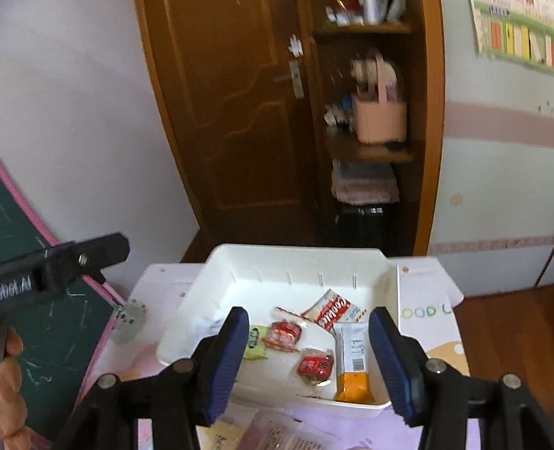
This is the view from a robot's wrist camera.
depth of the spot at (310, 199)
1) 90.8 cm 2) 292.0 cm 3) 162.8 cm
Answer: 3) 162.8 cm
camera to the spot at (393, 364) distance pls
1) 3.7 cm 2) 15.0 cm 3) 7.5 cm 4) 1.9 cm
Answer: 3) 7.5 cm
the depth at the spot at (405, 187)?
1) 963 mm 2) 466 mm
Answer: 1) 963 mm
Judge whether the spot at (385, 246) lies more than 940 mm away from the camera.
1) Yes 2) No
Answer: 1) Yes
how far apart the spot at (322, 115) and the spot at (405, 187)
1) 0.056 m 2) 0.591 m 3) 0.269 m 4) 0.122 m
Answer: 2) 0.591 m
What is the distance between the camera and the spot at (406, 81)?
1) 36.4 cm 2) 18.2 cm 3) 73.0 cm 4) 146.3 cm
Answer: 3) 73.0 cm
